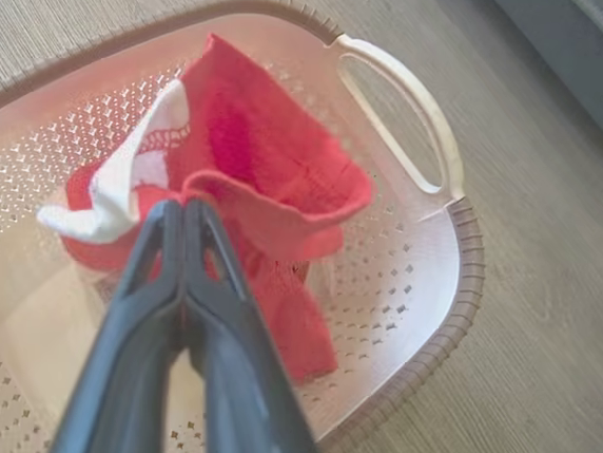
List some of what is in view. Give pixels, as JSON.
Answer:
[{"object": "red clothing", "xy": [267, 146]}]

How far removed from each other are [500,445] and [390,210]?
23.1 centimetres

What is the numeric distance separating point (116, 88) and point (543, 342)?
0.409 metres

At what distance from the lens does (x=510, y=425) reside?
0.466 meters

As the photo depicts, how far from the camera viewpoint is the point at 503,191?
51.4 centimetres

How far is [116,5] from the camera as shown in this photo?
42.3 centimetres

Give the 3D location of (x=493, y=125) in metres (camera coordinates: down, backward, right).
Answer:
(-0.099, -0.529, 0.182)

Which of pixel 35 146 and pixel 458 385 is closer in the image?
pixel 35 146

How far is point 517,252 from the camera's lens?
50.4cm

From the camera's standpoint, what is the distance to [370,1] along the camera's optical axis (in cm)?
51.5

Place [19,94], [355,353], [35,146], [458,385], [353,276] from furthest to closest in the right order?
[458,385], [353,276], [355,353], [35,146], [19,94]

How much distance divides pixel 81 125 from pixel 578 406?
0.456 metres

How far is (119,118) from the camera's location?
0.322 m

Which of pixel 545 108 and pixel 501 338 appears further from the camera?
pixel 545 108

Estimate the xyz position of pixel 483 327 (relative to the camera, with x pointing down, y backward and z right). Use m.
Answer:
(0.081, -0.477, 0.146)

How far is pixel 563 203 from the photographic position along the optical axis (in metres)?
0.535

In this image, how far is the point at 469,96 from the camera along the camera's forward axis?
52.7 centimetres

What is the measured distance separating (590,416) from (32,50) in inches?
21.97
